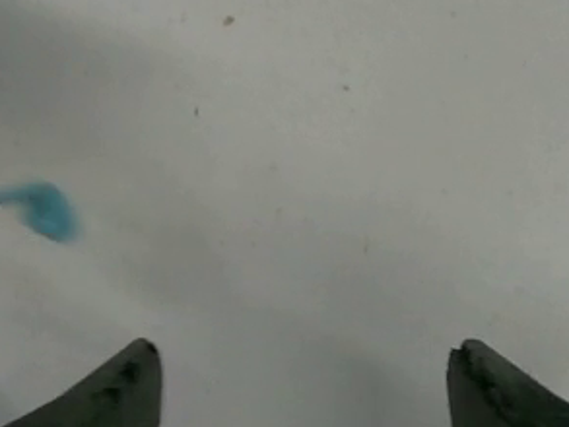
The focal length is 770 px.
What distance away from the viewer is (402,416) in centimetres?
30.7

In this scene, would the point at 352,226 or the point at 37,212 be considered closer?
the point at 352,226

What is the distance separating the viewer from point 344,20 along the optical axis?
13.80 inches

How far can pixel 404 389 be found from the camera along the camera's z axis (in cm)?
30.9

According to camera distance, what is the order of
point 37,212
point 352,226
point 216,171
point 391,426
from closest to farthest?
point 391,426 < point 352,226 < point 216,171 < point 37,212

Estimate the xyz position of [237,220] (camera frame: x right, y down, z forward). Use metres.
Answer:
(-0.021, 0.003, 0.348)

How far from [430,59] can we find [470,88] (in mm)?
23

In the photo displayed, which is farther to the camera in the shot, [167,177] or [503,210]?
[167,177]

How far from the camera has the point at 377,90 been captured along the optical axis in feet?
1.111

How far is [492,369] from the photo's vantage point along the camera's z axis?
12.1 cm

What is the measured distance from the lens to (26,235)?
38.3cm

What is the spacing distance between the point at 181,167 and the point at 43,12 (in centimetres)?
12.3

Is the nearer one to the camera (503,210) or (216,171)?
(503,210)

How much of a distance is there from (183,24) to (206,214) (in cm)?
9.7

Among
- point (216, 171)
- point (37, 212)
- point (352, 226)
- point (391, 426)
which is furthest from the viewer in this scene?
point (37, 212)

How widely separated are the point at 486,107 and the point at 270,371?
0.145 meters

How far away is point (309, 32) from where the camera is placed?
13.99 inches

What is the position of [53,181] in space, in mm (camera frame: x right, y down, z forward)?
(-114, -16, 384)

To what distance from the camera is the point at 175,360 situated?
34.4 cm

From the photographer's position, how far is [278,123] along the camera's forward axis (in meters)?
0.351

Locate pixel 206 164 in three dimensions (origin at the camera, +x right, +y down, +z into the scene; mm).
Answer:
(-36, -23, 359)

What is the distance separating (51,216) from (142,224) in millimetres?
51

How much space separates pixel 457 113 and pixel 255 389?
14.7 cm
